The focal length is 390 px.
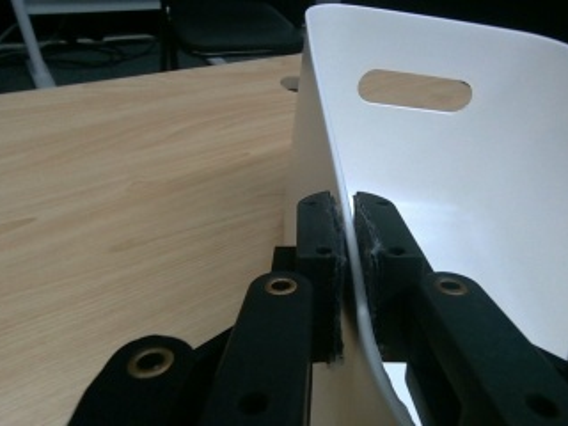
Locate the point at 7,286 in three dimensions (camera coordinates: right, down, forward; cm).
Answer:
(-16.4, 4.4, 23.8)

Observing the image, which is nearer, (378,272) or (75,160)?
(378,272)

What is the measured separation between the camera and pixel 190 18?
1114mm

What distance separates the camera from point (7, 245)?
260 mm

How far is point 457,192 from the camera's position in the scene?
0.302 metres

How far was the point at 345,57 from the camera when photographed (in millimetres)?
245

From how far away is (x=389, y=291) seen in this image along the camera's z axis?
0.076 meters

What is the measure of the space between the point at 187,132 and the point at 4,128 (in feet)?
0.513

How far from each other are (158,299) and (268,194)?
126mm

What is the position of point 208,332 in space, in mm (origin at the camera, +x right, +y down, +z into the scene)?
(-43, 70, 226)

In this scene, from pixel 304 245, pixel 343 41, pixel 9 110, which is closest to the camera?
pixel 304 245

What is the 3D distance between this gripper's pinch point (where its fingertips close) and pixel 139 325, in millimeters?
162

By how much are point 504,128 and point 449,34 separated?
0.081m

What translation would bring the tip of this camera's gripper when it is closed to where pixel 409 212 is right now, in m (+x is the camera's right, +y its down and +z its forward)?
(0.084, -0.008, 0.189)

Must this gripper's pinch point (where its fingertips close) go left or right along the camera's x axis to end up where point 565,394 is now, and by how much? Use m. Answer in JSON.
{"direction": "right", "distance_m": 0.019}

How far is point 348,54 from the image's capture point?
244mm

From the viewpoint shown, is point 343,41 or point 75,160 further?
point 75,160

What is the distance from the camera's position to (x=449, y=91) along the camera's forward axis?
53.3 cm

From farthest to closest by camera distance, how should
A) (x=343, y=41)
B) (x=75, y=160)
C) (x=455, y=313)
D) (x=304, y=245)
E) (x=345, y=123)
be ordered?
(x=75, y=160) → (x=345, y=123) → (x=343, y=41) → (x=304, y=245) → (x=455, y=313)

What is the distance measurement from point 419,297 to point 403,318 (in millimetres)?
10

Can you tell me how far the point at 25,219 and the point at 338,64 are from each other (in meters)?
0.239

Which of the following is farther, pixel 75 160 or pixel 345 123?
pixel 75 160

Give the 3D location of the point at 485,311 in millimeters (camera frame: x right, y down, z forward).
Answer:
(34, 16, 62)

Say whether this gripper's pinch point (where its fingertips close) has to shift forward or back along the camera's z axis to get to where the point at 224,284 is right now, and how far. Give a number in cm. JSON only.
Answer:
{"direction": "forward", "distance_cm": 14.0}

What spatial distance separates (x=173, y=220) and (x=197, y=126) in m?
0.137

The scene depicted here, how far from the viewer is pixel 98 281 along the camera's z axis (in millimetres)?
246

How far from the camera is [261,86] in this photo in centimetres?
47.7
